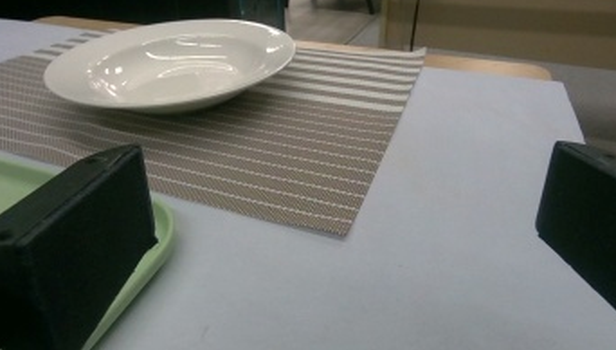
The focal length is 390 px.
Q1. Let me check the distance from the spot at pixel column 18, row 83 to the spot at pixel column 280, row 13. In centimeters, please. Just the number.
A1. 188.4

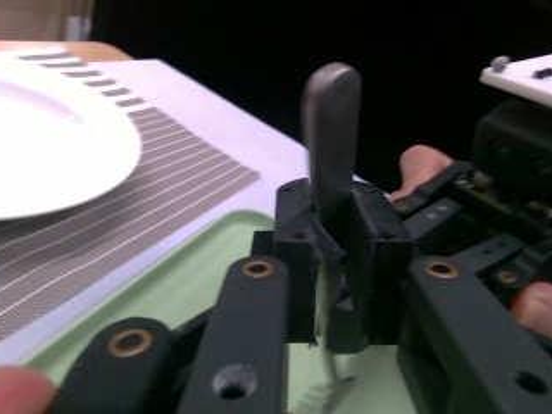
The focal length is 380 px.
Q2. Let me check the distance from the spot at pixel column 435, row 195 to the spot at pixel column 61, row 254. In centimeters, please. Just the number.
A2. 21.7

